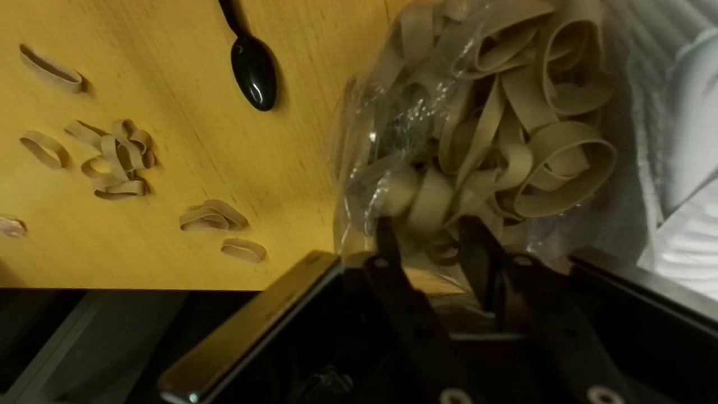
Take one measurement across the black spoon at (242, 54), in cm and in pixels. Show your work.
Actual span ≈ 3.0 cm
Opposite edges: (230, 58), (266, 49)
Span in the image = √((266 - 230)² + (58 - 49)²) = 37 px
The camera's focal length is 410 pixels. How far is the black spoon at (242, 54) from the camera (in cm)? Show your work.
Distance = focal length · actual span / span in the image = 410 · 3.0 / 37 = 33.2 cm
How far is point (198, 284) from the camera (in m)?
0.574
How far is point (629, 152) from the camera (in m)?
0.159
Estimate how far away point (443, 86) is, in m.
0.175
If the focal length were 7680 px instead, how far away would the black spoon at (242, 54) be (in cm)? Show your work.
Distance = focal length · actual span / span in the image = 7680 · 3.0 / 37 = 622.7 cm
